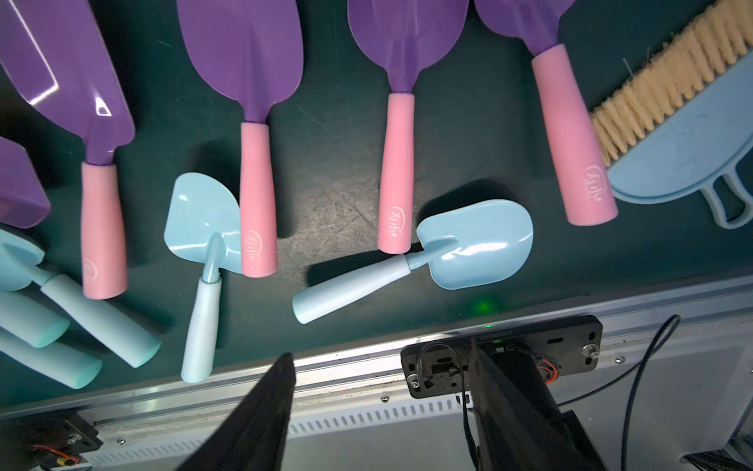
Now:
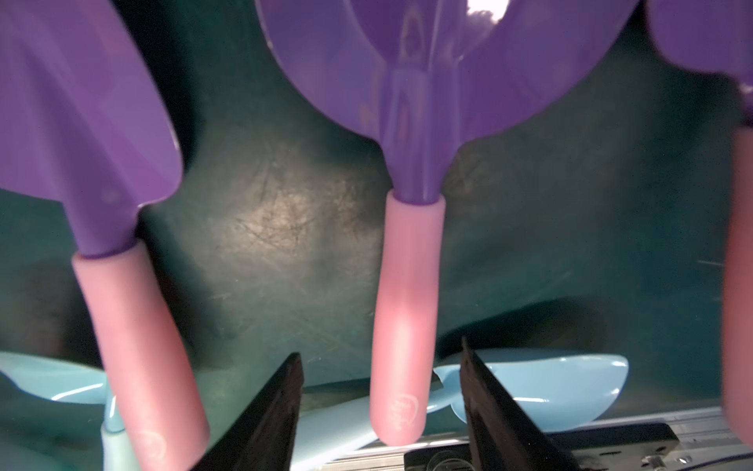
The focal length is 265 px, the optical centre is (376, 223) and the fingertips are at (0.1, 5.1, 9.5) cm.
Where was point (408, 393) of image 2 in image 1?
[399, 206]
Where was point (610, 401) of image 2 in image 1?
[525, 250]
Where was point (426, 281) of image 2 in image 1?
[407, 132]
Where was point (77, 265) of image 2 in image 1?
[242, 125]
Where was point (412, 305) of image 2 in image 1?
[400, 144]
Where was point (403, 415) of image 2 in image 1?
[397, 223]
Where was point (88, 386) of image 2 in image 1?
[199, 244]
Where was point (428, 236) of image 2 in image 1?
[407, 109]
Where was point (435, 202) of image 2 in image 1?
[410, 93]
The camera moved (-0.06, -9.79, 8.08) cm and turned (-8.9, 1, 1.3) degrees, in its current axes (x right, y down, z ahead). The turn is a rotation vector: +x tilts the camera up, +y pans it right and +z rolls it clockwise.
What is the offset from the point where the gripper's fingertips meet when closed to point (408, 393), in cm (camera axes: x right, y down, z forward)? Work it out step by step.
Same point in image 1: (399, 206)
Lens distortion: small
Without the rotation = (399, 206) rotated by (8.9, -1, -1.3) degrees = (394, 163)
Disparity in y = 163 - 393 = -230 px
Pixels from centre = 163 - 223 = -60 px
Depth = (focal length · move down - pixels from centre · move ahead) / disparity = (265 · (-9.79) - (-60) · 8.08) / (-230) = (-2594.35 - (-484.8)) / (-230) = -2109.55 / (-230) = 9.2 cm
Right of the camera ≈ 1.1 cm
Down from the camera ≈ 5.5 cm
From the fingertips = (right, down, depth) - fingertips = (1.1, 5.5, 9.2) - (0.1, 5.1, 9.5) = (1.0, 0.4, -0.3) cm
Between the fingers? yes
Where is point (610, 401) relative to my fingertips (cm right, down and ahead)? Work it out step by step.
Same point in image 1: (525, 250)
Lens distortion: small
Without the rotation = (525, 250) rotated by (8.9, -1, -1.3) degrees = (519, 205)
Disparity in y = 205 - 401 = -196 px
Pixels from centre = 205 - 223 = -18 px
Depth = (focal length · move down - pixels from centre · move ahead) / disparity = (265 · (-9.79) - (-18) · 8.08) / (-196) = (-2594.35 - (-145.44)) / (-196) = -2448.91 / (-196) = 12.5 cm
Right of the camera ≈ 11.1 cm
Down from the camera ≈ 7.9 cm
From the fingertips = (right, down, depth) - fingertips = (11.1, 7.9, 12.5) - (0.1, 5.1, 9.5) = (11.0, 2.8, 3.0) cm
Between the fingers? no
